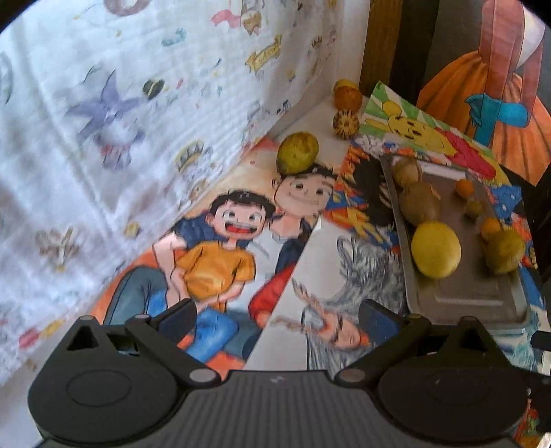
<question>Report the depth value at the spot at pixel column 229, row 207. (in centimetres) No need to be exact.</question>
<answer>Close to 29 cm.</answer>
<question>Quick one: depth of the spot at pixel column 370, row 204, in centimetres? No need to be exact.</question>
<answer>Looks like 31 cm.</answer>
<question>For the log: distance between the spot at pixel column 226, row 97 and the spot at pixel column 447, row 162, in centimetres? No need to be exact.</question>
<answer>It's about 41 cm.</answer>
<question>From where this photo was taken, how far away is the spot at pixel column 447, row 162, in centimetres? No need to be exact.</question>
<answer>Roughly 39 cm.</answer>
